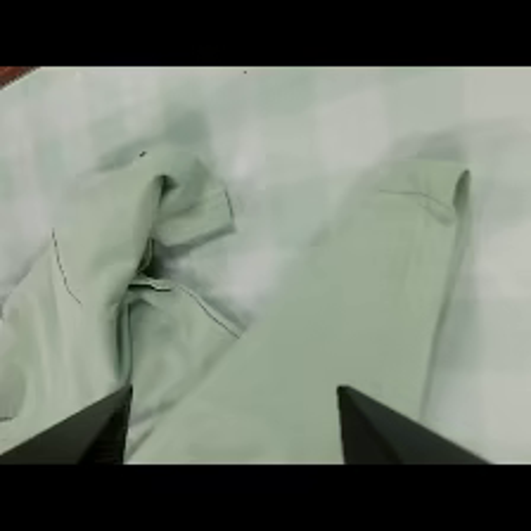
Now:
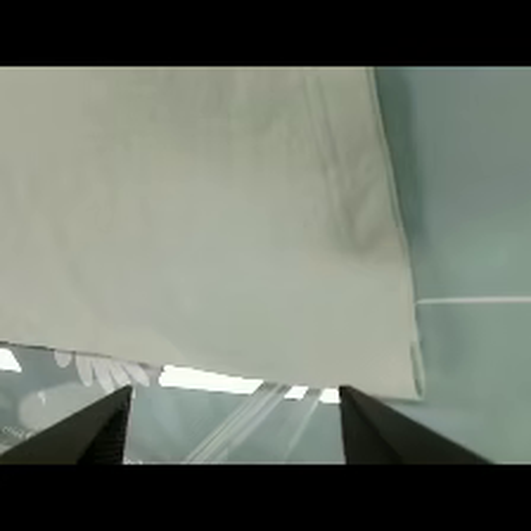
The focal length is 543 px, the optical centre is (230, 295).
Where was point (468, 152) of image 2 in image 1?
out of view
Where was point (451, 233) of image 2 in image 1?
out of view
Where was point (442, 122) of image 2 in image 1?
out of view
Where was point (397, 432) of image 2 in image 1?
on the gripper
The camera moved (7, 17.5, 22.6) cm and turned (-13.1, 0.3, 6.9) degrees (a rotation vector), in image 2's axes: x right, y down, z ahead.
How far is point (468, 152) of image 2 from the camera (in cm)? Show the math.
Same point in image 1: out of view, so can't triangulate
Depth by eye ≈ 17.1 cm
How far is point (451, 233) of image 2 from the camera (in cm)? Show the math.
Same point in image 1: out of view, so can't triangulate
Depth by eye ≈ 18.5 cm
